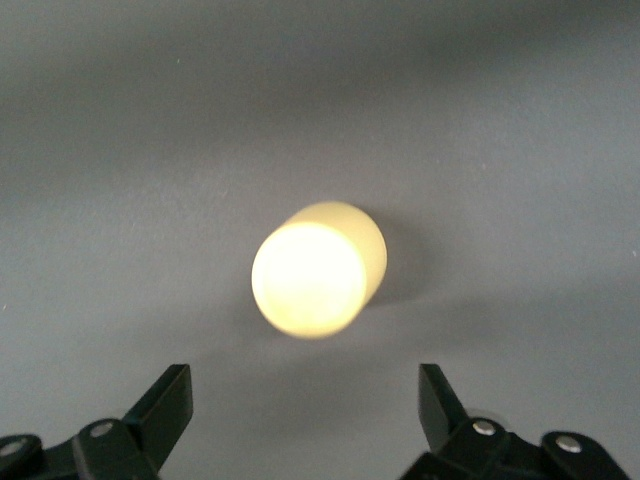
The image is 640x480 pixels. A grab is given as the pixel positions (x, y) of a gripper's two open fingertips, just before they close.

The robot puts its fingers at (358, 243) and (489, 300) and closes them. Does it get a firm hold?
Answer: No

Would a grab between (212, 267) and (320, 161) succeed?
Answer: No

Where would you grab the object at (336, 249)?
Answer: [[264, 218], [376, 312]]

